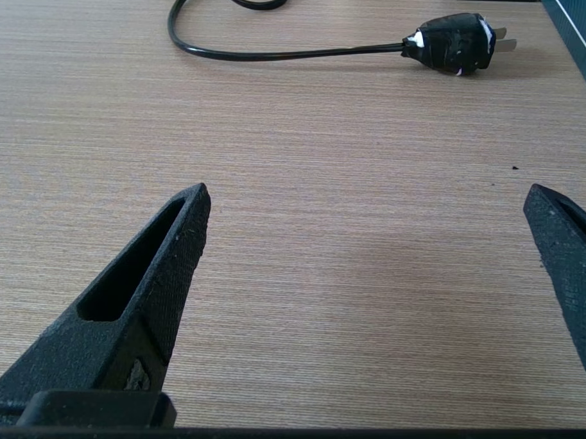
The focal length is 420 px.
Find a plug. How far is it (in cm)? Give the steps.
Pixel: (452, 43)
Endpoints: (451, 15), (464, 74)
Size in pixels = sqrt((464 - 451)^2 + (74 - 15)^2) = 60 px
Actual size ≈ 3.2 cm
Depth = focal length * actual size / size in pixels = 420 * 3.2 / 60 = 22.4 cm
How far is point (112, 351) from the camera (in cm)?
6.6
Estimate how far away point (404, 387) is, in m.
0.125
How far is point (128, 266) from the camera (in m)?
0.085
